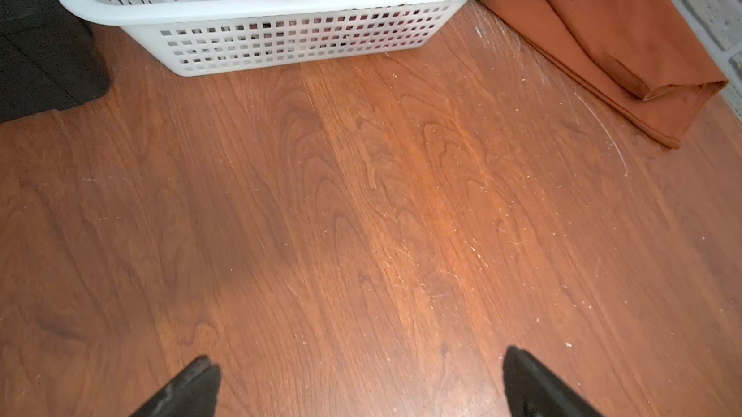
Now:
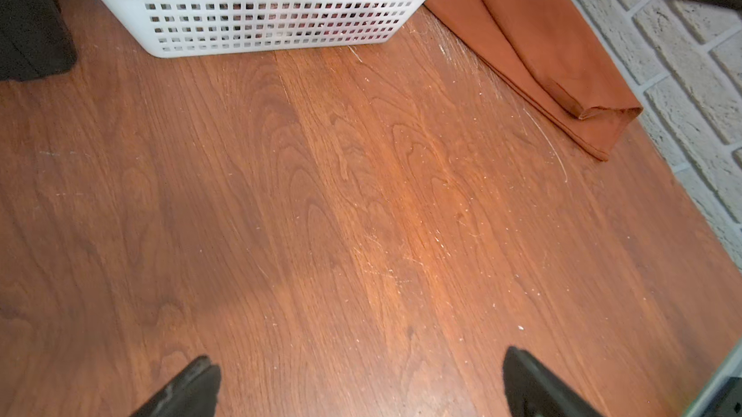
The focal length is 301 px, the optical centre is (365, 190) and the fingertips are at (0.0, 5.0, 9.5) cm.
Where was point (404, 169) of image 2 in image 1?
[437, 172]
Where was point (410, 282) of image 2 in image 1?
[443, 297]
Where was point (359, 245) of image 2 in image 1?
[389, 258]
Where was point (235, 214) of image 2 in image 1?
[262, 231]
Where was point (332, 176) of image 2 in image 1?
[359, 185]
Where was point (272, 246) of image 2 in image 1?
[300, 262]
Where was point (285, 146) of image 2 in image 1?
[311, 156]
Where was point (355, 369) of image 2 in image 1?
[386, 388]
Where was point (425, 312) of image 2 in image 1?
[461, 329]
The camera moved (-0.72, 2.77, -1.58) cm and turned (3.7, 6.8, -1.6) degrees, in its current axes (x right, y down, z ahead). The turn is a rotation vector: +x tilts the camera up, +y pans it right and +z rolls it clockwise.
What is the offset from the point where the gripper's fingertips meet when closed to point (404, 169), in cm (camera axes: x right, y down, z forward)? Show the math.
Same point in image 1: (437, 172)
Lens distortion: small
Without the rotation = (437, 172) rotated by (-3.7, -6.8, 1.6) degrees = (400, 193)
Shift in y = 193 - 169 = 24 px
Pixels from centre = 193 - 190 = 3 px
Depth = (focal length * move down - pixels from centre * move ahead) / shift = (301 * 2.77 - 3 * (-1.58)) / 24 = (833.77 - (-4.74)) / 24 = 838.51 / 24 = 34.9 cm
Right of the camera ~ 4.6 cm
Down from the camera ~ -2.3 cm
From the fingertips = (right, down, depth) - fingertips = (4.6, -2.3, 34.9) - (0.0, 5.0, 9.5) = (4.6, -7.3, 25.4) cm
Between the fingers? no
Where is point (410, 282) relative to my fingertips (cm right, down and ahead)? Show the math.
Same point in image 1: (443, 297)
Lens distortion: small
Without the rotation = (443, 297) rotated by (-3.7, -6.8, 1.6) degrees = (404, 318)
Shift in y = 318 - 282 = 36 px
Pixels from centre = 318 - 190 = 128 px
Depth = (focal length * move down - pixels from centre * move ahead) / shift = (301 * 2.77 - 128 * (-1.58)) / 36 = (833.77 - (-202.24)) / 36 = 1036.01 / 36 = 28.8 cm
Right of the camera ~ 4.3 cm
Down from the camera ~ 8.3 cm
From the fingertips = (right, down, depth) - fingertips = (4.3, 8.3, 28.8) - (0.0, 5.0, 9.5) = (4.3, 3.3, 19.3) cm
Between the fingers? no
